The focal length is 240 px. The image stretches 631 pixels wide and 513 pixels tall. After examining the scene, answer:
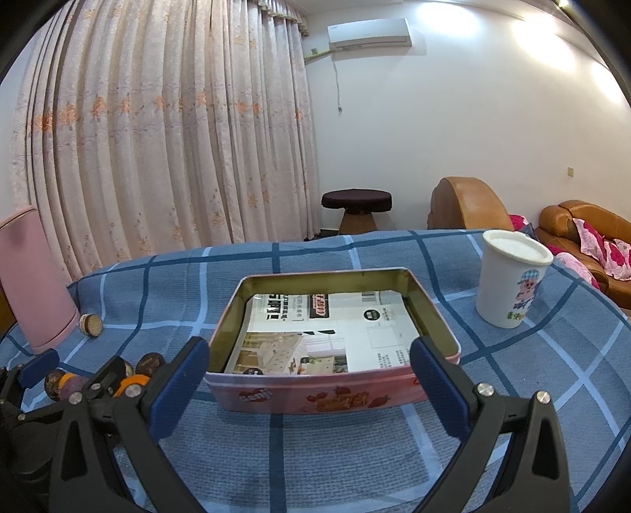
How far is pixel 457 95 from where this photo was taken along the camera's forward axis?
60.06 inches

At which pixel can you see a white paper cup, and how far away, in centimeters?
(511, 283), 18.9 centimeters

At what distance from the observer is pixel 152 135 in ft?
2.839

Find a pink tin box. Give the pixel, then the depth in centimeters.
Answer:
[331,343], 23.7 centimeters

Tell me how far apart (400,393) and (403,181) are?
2434 millimetres

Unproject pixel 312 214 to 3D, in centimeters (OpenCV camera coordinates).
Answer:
(4.1, -58.5, 247.0)

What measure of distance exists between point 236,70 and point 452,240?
173.2 centimetres

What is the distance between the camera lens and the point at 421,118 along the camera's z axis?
1.803m

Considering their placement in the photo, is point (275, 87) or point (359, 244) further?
point (275, 87)

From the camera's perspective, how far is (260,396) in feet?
0.515

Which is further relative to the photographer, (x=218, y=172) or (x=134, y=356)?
(x=218, y=172)

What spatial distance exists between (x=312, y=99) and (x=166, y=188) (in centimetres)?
192.0

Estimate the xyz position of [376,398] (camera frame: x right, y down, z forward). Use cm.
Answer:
(5.1, 9.6, 15.8)

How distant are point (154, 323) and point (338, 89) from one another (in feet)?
8.542

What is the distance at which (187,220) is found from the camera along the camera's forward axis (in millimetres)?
1189

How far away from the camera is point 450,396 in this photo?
0.212 feet

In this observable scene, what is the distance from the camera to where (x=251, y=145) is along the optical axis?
4.950 feet

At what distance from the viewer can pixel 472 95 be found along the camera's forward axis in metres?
1.449

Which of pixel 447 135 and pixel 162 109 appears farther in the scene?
pixel 447 135
